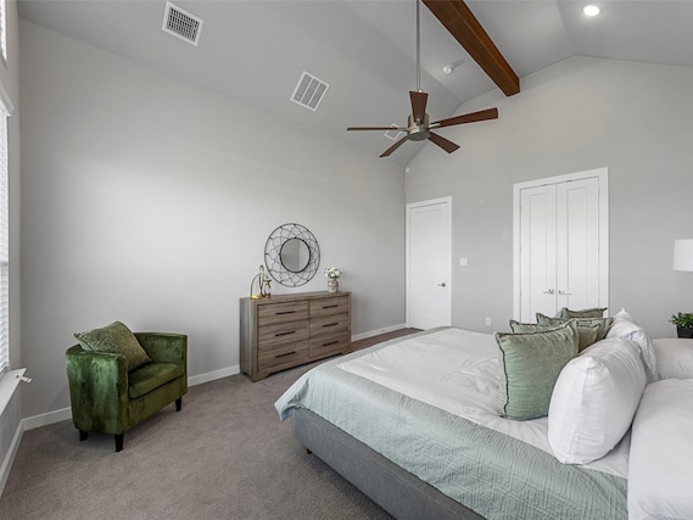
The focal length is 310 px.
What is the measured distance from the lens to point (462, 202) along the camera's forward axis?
480cm

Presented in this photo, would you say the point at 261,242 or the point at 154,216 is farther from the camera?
the point at 261,242

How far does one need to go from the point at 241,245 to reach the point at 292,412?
2176 mm

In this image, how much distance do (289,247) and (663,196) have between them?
4.19m

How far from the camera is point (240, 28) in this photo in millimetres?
2974

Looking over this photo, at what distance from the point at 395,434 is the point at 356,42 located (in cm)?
372

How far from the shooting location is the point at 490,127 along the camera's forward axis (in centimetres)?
444

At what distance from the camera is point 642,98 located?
318cm

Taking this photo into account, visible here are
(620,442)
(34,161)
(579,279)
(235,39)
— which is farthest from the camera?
(579,279)

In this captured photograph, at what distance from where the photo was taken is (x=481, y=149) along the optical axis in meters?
4.54

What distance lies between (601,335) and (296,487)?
193 cm

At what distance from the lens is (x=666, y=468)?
0.78 metres

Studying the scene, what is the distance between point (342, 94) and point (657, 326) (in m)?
4.43

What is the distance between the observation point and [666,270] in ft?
10.1

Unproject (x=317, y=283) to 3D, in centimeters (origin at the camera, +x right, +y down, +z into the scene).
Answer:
(-40, 33, 444)

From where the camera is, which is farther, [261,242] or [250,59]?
[261,242]

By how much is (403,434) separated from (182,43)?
144 inches

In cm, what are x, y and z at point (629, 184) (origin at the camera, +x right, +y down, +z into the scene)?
(312, -83, 329)

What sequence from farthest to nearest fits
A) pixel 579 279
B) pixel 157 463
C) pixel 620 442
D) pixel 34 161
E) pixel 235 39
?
pixel 579 279
pixel 235 39
pixel 34 161
pixel 157 463
pixel 620 442

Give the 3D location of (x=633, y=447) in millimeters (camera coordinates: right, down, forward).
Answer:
(881, 573, 913)

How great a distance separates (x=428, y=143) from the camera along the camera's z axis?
207 inches

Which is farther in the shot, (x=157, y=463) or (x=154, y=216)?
(x=154, y=216)

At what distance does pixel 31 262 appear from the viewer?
2563mm
